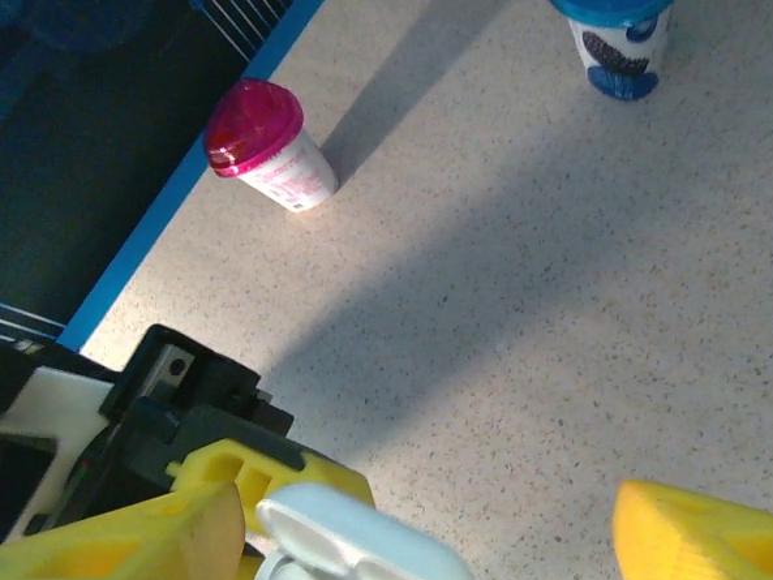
Find how much the blue cup at column 619, row 46 is above or below the end effector axis, per the wrist camera. (Unit: m) Answer in a sentence.
Answer: Jog 0.087 m up.
Break down the path from the hand to the pink cup at column 267, row 145 into its three gripper-frame parts. (Unit: m) Answer in a sentence.
Answer: Shift 0.132 m left, 0.013 m up and 0.385 m forward.
The blue cup at column 619, row 46 — left of the gripper or not?
Answer: no
Teleop check — nudging the hand 0.23 m forward, would it still be short of the blue cup at column 619, row 46?
Answer: yes
